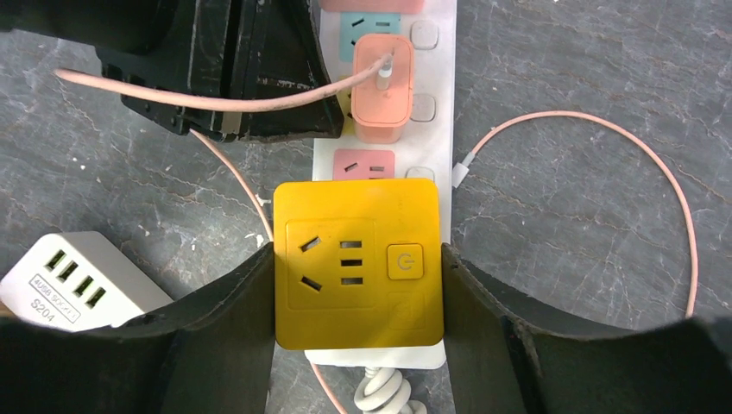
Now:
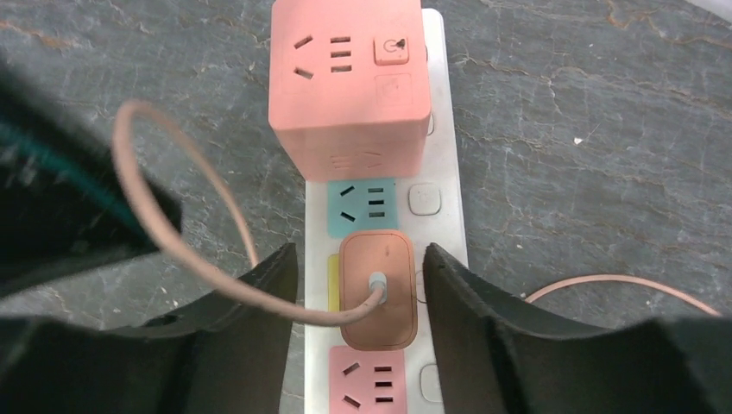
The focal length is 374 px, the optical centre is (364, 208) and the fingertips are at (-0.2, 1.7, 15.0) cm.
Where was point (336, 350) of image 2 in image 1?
[340, 152]
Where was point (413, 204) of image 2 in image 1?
[415, 37]
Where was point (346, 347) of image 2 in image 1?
[349, 148]
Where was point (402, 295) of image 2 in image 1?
[401, 84]
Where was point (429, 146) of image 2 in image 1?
out of view
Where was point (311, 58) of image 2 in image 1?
out of view
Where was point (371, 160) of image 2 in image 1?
out of view
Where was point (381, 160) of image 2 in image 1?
out of view
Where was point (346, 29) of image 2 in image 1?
out of view
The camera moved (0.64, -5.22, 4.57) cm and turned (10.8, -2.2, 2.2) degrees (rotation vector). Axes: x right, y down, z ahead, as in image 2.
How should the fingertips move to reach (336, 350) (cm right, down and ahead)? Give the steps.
Match in image 1: (340, 152)
Lens distortion: small
Without the rotation = (340, 152) rotated by (-10.8, 2.2, -2.2) degrees = (354, 224)
Shift in y = 224 - 350 = -126 px
Pixels from centre = 224 - 208 = 16 px
Depth = (focal length · move down - pixels from centre · move ahead) / shift = (374 · (-5.22) - 16 · 4.57) / (-126) = (-1952.28 - 73.12) / (-126) = -2025.4 / (-126) = 16.1 cm
Right of the camera = (x - centre x) · depth / focal length = (336 - 364) · 16.1 / 374 = -1.2 cm
Down from the camera = (y - centre y) · depth / focal length = (350 - 208) · 16.1 / 374 = 6.1 cm
From the fingertips = (right, down, depth) - fingertips = (-1.2, 6.1, 16.1) - (-0.2, 1.7, 15.0) = (-1.0, 4.4, 1.1) cm
Would closing now pinch that exact spot? no
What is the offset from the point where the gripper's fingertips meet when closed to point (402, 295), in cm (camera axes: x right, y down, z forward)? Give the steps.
Match in image 1: (401, 84)
Lens distortion: small
Without the rotation = (401, 84) rotated by (-10.8, 2.2, -2.2) degrees = (410, 157)
Shift in y = 157 - 295 = -138 px
Pixels from centre = 157 - 208 = -51 px
Depth = (focal length · move down - pixels from centre · move ahead) / shift = (374 · (-5.22) - (-51) · 4.57) / (-138) = (-1952.28 - (-233.07)) / (-138) = -1719.21 / (-138) = 12.5 cm
Right of the camera = (x - centre x) · depth / focal length = (402 - 364) · 12.5 / 374 = 1.3 cm
Down from the camera = (y - centre y) · depth / focal length = (295 - 208) · 12.5 / 374 = 2.9 cm
From the fingertips = (right, down, depth) - fingertips = (1.3, 2.9, 12.5) - (-0.2, 1.7, 15.0) = (1.5, 1.2, -2.5) cm
Would closing now pinch that exact spot? maybe
